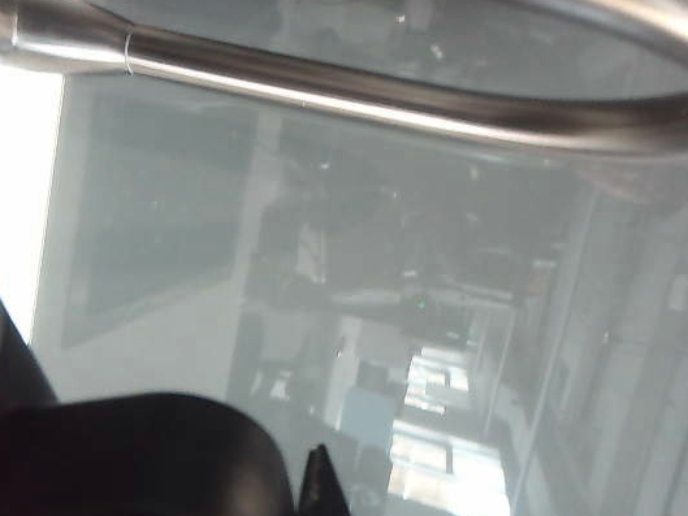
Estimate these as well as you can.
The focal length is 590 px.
Estimate the real-world distance between point (251, 356) and point (623, 424).
22.9 cm
Need depth of point (251, 356) from the camera.
38.8 cm
Between point (397, 113) and point (623, 424), what's closest to the camera?
Point (397, 113)
Point (347, 342) is how far from the camera?
37.4 cm
Could you estimate how far point (66, 103) is from the camera?
37.3 cm
Point (42, 83) — depth?
36.0 cm
is the camera less than 53 cm away from point (605, 385)
Yes
